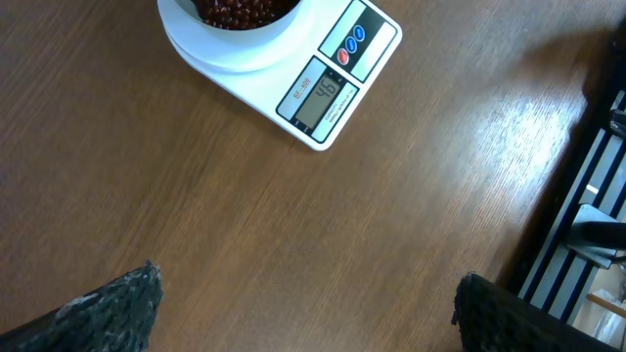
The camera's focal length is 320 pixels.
sideways move to the scale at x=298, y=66: left 0.014 m
the scale vertical displacement from gripper boresight, wrist camera: up 0.032 m
the grey display L-R distance from jaws: right 0.011 m
gripper advance to level with the grey display: 0.241 m
vertical end effector jog to the grey display in wrist frame: up 0.010 m
fingers to the scale forward along the gripper's pointing direction: 0.248 m
